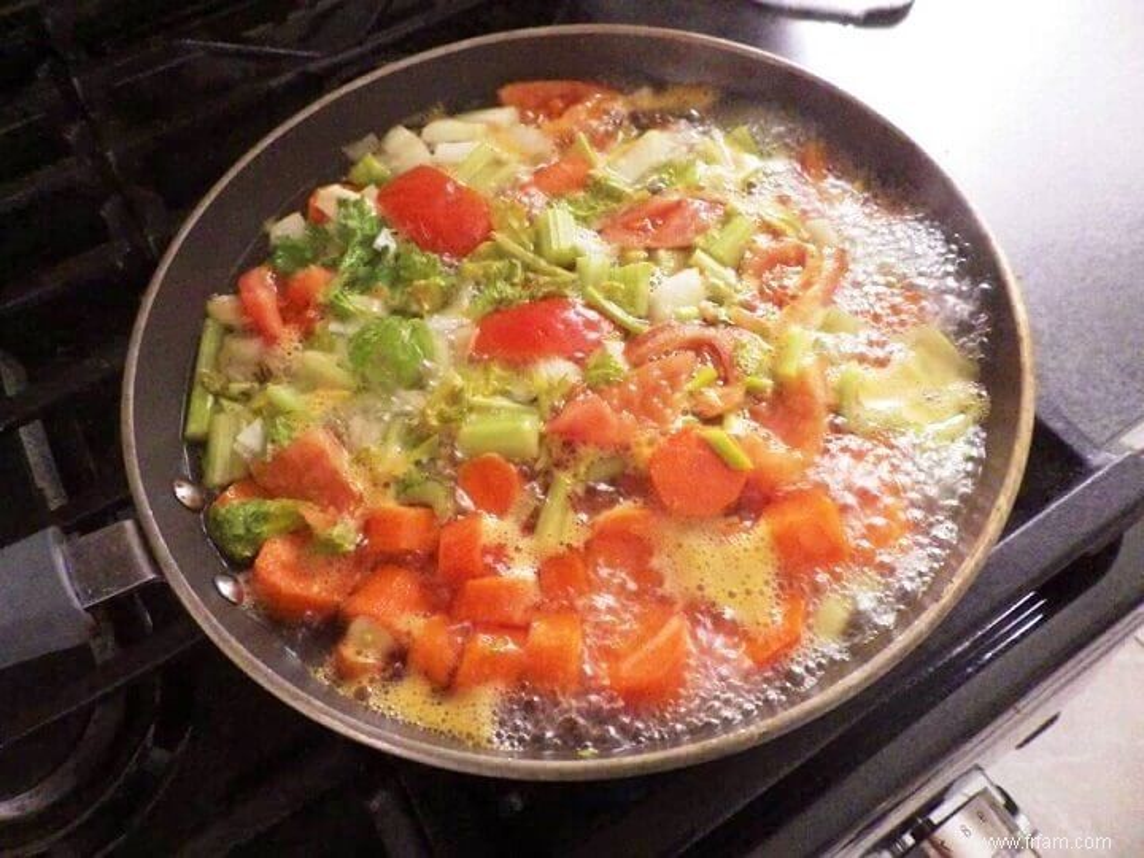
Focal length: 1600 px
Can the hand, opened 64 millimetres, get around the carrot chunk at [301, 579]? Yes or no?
Yes
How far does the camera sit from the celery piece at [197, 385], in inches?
About 21.5 inches
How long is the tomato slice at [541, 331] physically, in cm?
About 4.6 centimetres
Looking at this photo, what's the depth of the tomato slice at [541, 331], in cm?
About 53.1 centimetres
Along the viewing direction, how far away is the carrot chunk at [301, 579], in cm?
About 50.2 centimetres
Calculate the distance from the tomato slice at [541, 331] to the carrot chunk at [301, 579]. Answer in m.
About 0.113 metres
